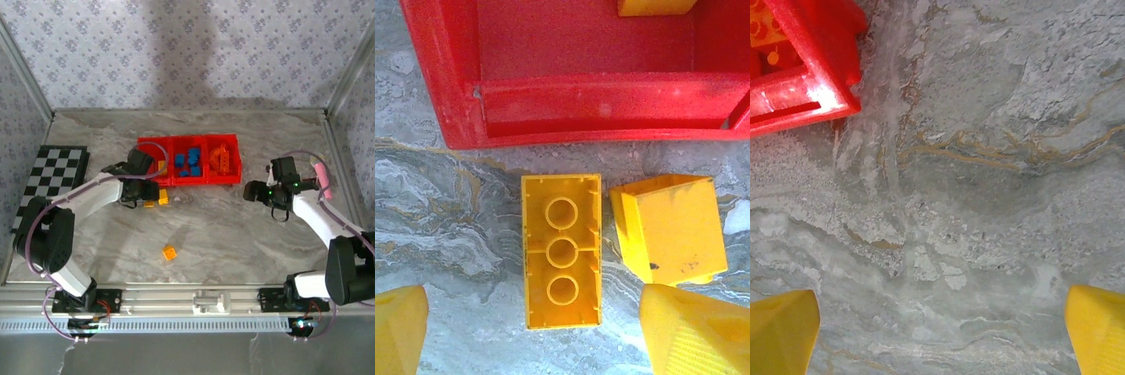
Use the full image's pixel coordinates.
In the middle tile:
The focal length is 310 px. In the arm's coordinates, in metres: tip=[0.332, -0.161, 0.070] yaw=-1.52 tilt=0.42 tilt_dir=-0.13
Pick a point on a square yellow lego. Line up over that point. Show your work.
Square yellow lego: at (668, 228)
Going straight down, the gripper lands at: (526, 271)
Offset right in the image: about 0.053 m
Offset up in the image: about 0.018 m
Image right, in the arm's axes = (cos(yaw), sin(yaw)) = (cos(-1.52), sin(-1.52)) = (0.051, -0.999)
Image up, in the arm's axes = (-sin(yaw), cos(yaw)) = (0.999, 0.051)
Move = offset right * image right + offset up * image up = 0.053 * (0.051, -0.999) + 0.018 * (0.999, 0.051) = (0.021, -0.052) m
Goal = tip + move = (0.332, -0.161) + (0.021, -0.052) = (0.353, -0.213) m
Length of the move = sqrt(0.021^2 + (-0.052)^2) = 0.056 m
Lined up before the move (within 0.02 m)? 0.056 >= 0.02, so no
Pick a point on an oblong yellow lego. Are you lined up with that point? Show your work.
Oblong yellow lego: at (560, 250)
Going straight down, the gripper lands at: (526, 271)
Offset right in the image: about 0.014 m
Offset up in the image: about 0.007 m
Image right, in the arm's axes = (cos(yaw), sin(yaw)) = (cos(-1.52), sin(-1.52)) = (0.051, -0.999)
Image up, in the arm's axes = (-sin(yaw), cos(yaw)) = (0.999, 0.051)
Move = offset right * image right + offset up * image up = 0.014 * (0.051, -0.999) + 0.007 * (0.999, 0.051) = (0.008, -0.014) m
Goal = tip + move = (0.332, -0.161) + (0.008, -0.014) = (0.340, -0.175) m
Length of the move = sqrt(0.008^2 + (-0.014)^2) = 0.016 m
Lined up (within 0.02 m)? 0.016 < 0.02, so yes
